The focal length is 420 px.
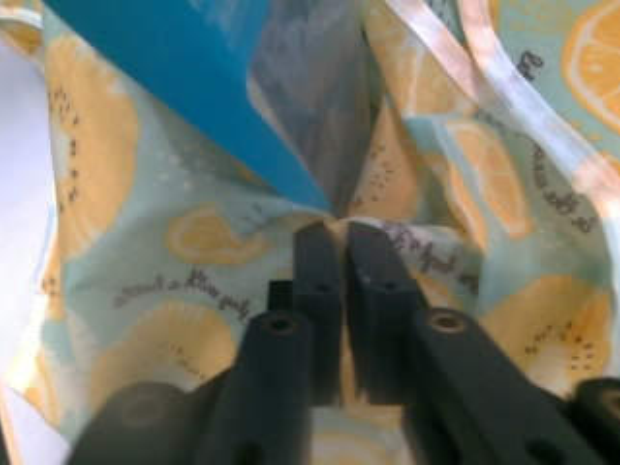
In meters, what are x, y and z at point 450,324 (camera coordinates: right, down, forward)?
(0.024, 0.016, 0.073)

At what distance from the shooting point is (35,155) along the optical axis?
254 mm

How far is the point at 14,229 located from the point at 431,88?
24.5cm

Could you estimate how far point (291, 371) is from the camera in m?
0.06

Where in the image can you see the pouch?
(181,78)

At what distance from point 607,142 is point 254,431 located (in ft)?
0.47

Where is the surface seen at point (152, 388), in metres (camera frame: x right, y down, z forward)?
(-0.022, 0.022, 0.059)

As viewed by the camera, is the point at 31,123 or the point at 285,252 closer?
the point at 285,252

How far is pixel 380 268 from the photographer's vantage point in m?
0.09

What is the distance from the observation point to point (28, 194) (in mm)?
248

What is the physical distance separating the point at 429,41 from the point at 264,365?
115mm

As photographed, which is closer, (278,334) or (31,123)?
(278,334)

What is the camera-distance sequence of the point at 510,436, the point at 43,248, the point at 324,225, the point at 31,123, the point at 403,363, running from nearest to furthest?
the point at 510,436, the point at 403,363, the point at 324,225, the point at 43,248, the point at 31,123

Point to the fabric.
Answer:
(159,291)

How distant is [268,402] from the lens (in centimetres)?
5.4

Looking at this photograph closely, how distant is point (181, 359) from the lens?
0.394 feet

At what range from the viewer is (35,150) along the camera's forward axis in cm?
25.5

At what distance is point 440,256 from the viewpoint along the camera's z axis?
0.394ft

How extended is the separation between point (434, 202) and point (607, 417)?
8.9 centimetres
